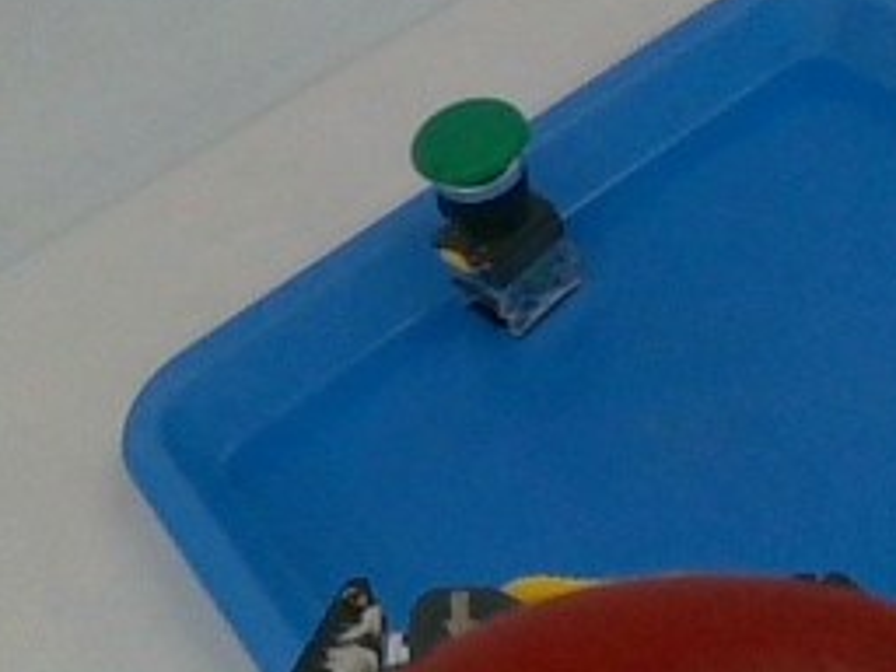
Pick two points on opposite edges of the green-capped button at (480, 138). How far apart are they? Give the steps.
Actual span ≈ 3.7 cm
Endpoints: (417, 171), (523, 117)
Span in the image = √((523 - 417)² + (171 - 117)²) = 119 px
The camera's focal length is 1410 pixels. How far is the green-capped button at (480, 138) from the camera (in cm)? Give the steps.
Depth = focal length × actual span / span in the image = 1410 × 3.7 / 119 = 43.8 cm
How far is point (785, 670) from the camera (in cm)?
6.4
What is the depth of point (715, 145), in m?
0.522
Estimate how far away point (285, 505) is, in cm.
45.5
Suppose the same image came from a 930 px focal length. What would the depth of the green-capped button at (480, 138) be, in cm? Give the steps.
Depth = focal length × actual span / span in the image = 930 × 3.7 / 119 = 28.9 cm
